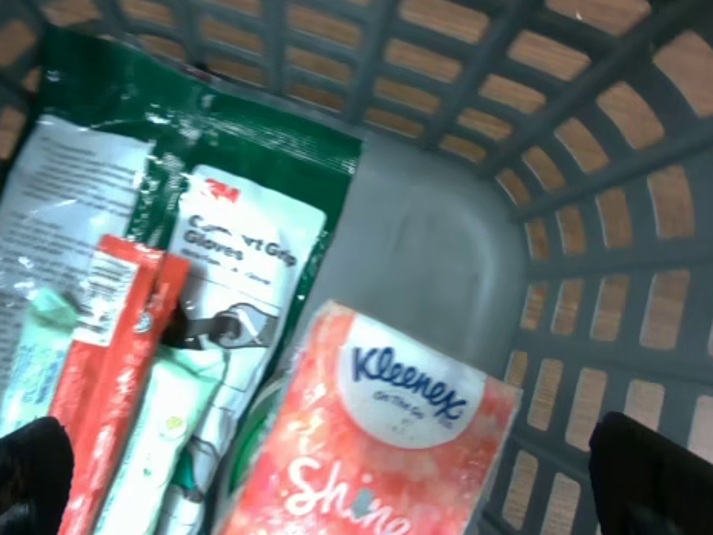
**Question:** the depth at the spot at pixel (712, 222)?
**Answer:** 13.2 centimeters, roughly.

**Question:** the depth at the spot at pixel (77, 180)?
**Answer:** 20.3 centimeters, roughly.

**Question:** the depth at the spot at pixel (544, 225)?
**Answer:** 20.6 centimeters, roughly.

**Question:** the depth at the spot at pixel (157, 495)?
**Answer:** 18.5 centimeters, roughly.

